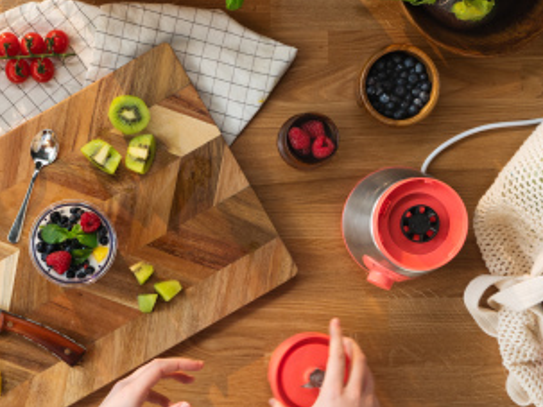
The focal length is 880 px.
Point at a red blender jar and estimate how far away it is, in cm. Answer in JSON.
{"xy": [402, 225], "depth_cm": 98.2}
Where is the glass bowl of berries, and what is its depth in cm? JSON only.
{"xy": [72, 242], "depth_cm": 101.4}
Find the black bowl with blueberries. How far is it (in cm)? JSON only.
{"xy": [398, 85], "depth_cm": 103.8}
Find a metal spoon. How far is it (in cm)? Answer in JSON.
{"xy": [42, 160], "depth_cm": 105.4}
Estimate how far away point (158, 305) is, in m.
1.06
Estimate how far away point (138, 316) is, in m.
1.06
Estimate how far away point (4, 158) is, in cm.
105.7
